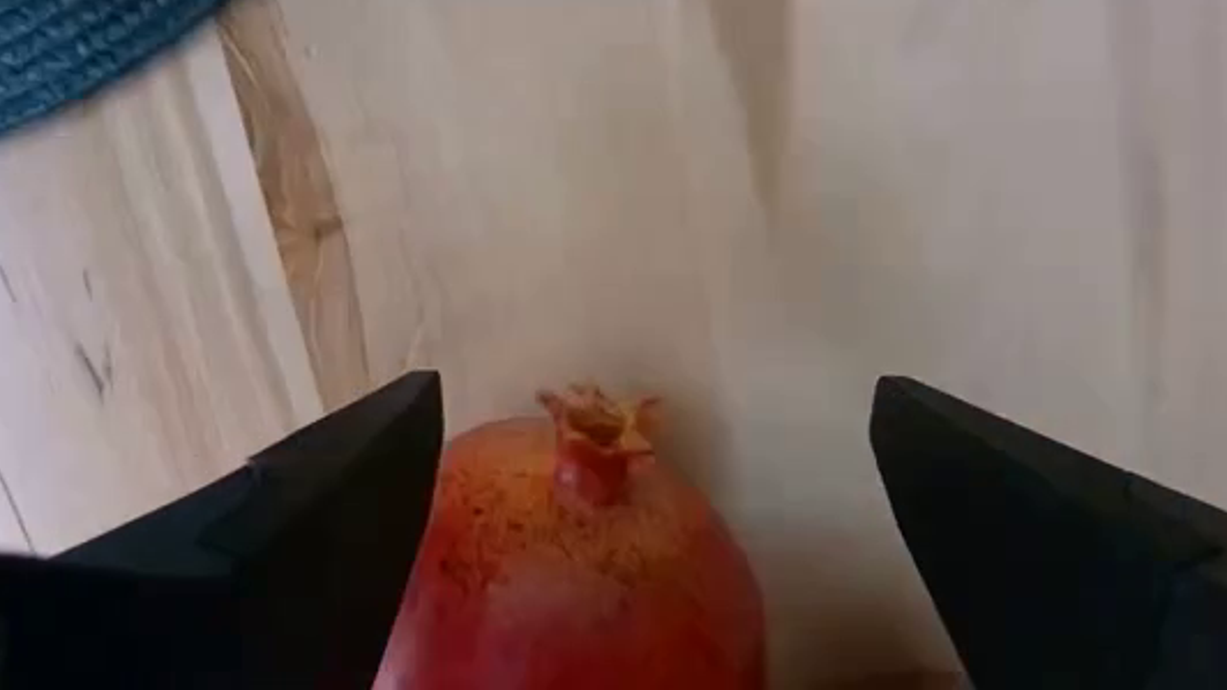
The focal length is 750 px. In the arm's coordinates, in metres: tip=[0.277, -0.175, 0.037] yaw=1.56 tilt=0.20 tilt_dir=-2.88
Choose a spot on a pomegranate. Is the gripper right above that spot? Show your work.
Pomegranate: pixel (580, 555)
Going straight down, the gripper lands at: (665, 326)
Error right in the picture ~ -0.014 m
Error up in the picture ~ -0.025 m
Picture right, in the arm's axes = (cos(yaw), sin(yaw)) = (cos(1.56), sin(1.56)) = (0.011, 1.000)
Picture up, in the arm's axes = (-sin(yaw), cos(yaw)) = (-1.000, 0.011)
Move = error right * picture right + error up * picture up = -0.014 * (0.011, 1.000) + (-0.025) * (-1.000, 0.011) = (0.025, -0.014) m
Target = tip + move = (0.277, -0.175) + (0.025, -0.014) = (0.302, -0.189) m
Distance to move = sqrt(0.025**2 + (-0.014)**2) = 0.029 m
Lined up (within 0.02 m)? 0.029 >= 0.02, so no
